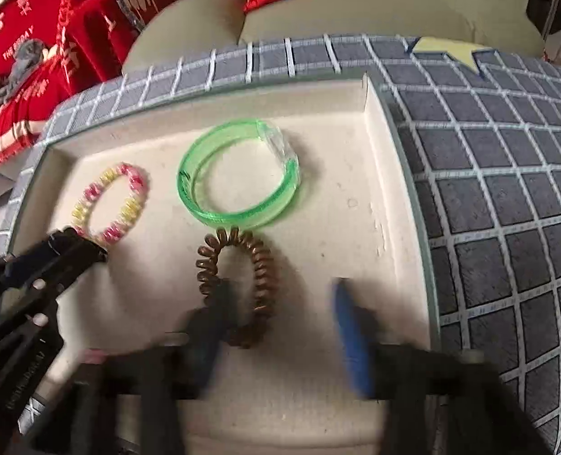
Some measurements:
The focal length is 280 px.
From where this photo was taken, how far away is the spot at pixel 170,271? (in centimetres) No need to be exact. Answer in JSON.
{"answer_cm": 15}
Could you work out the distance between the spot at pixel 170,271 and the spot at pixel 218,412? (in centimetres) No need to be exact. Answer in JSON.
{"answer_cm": 8}
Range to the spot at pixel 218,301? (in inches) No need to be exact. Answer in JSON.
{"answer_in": 4}
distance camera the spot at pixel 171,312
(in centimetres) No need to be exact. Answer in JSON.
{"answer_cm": 14}
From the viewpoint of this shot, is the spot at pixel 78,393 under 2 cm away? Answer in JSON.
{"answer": false}
